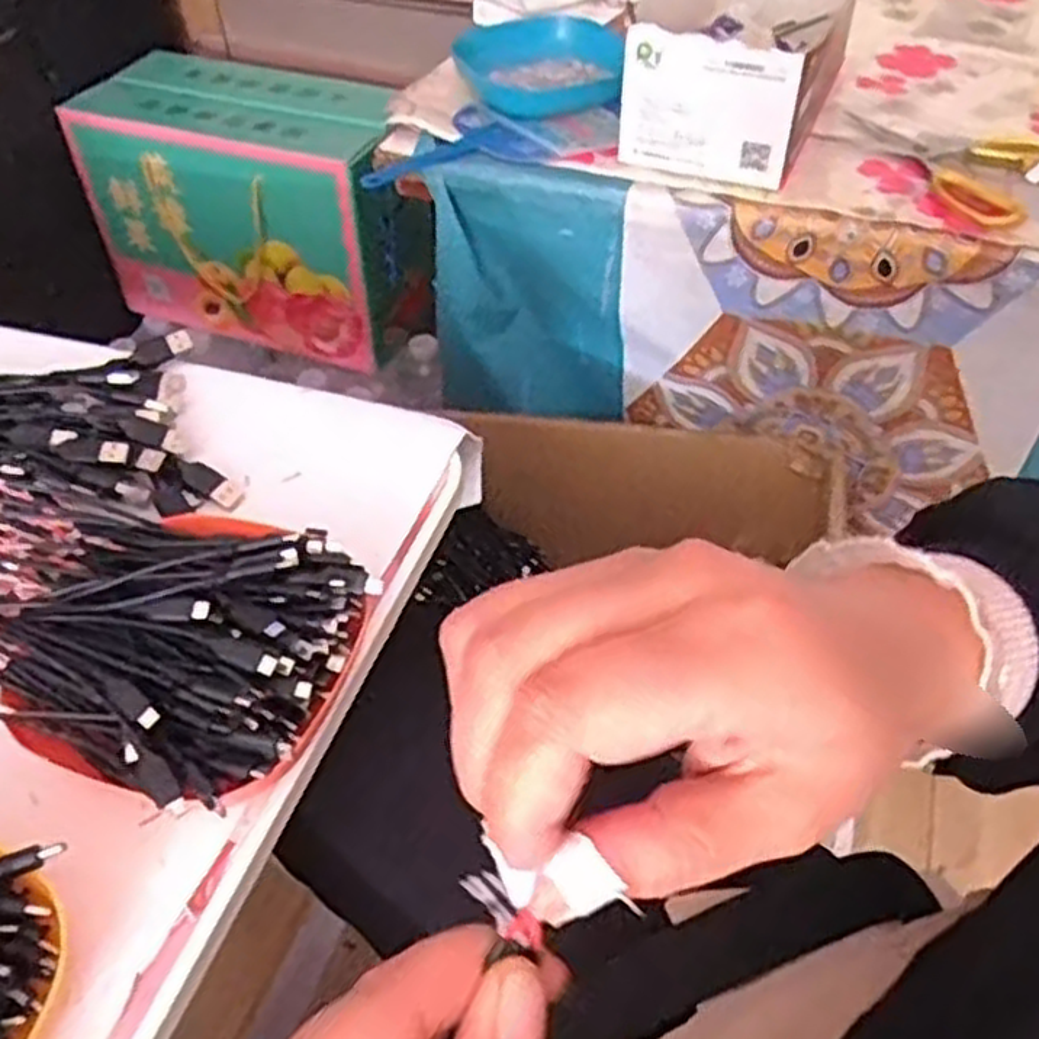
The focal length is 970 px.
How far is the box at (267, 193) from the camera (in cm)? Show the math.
Edges: (91, 209), (431, 209)
Physical size ≈ 36.5 cm
Size in the image = 431 - 91 = 340 px
Depth = focal length · physical size / size in the image = 970 · 36.5 / 340 = 104.1 cm
